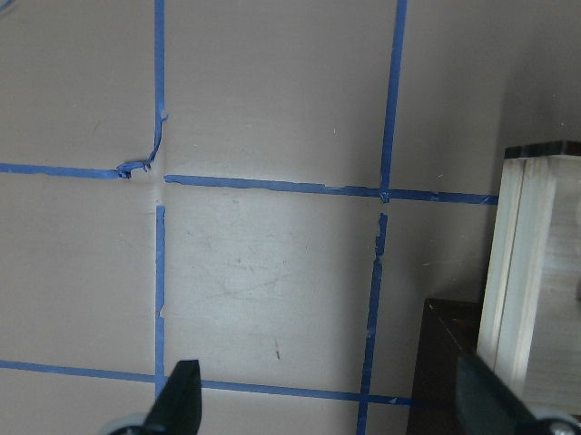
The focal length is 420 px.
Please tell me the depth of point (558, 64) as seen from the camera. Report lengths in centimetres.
41.0 centimetres
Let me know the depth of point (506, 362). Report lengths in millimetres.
300 millimetres
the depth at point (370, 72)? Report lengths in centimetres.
42.2 centimetres
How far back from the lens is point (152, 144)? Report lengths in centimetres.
44.9 centimetres
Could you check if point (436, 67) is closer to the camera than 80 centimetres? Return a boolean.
true
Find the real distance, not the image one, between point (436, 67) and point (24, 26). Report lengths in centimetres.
42.5 centimetres
